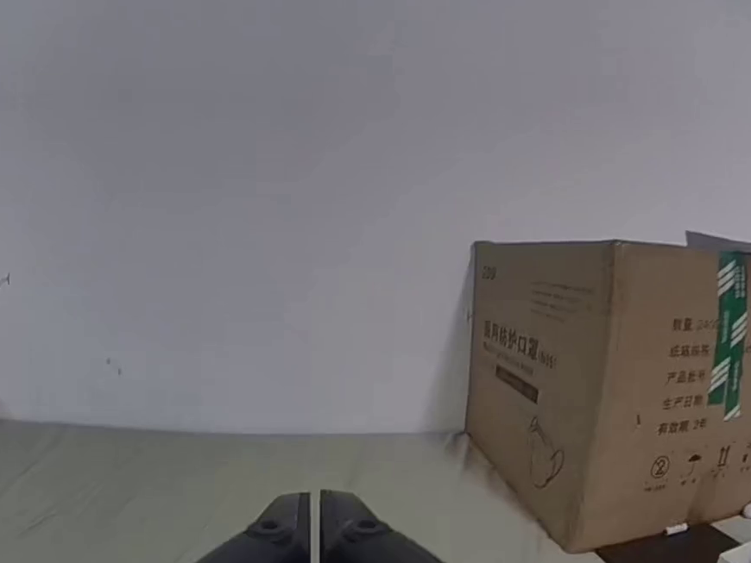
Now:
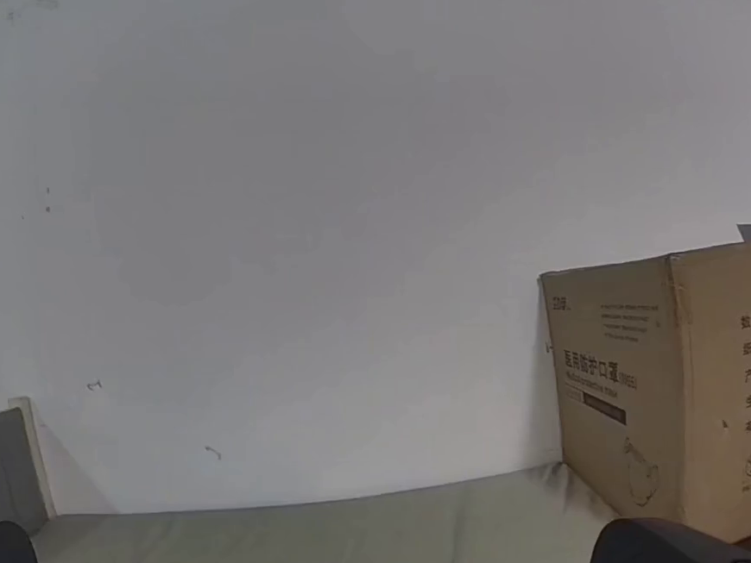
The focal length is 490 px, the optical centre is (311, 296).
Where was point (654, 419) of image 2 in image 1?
[568, 403]
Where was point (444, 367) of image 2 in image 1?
[361, 316]
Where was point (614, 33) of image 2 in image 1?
[598, 28]
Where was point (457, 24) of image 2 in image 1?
out of view
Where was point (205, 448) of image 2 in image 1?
[106, 362]
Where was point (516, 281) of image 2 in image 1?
[452, 249]
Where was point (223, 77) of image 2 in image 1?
out of view
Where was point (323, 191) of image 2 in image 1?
[271, 117]
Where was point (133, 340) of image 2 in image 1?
[49, 239]
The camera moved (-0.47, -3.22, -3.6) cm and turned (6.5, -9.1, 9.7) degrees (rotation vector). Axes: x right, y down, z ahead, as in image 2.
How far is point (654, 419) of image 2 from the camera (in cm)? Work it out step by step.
In image 1: (568, 403)
Lens distortion: too large to triangulate
Estimated depth: about 65.7 cm
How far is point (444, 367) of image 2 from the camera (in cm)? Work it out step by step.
In image 1: (361, 316)
Lens distortion: small
Without the rotation = (361, 316) rotated by (-6.5, 9.1, -9.7) degrees = (450, 358)
Disparity in y = 358 - 367 = -9 px, too small to triangulate
Estimated depth: about 120.6 cm
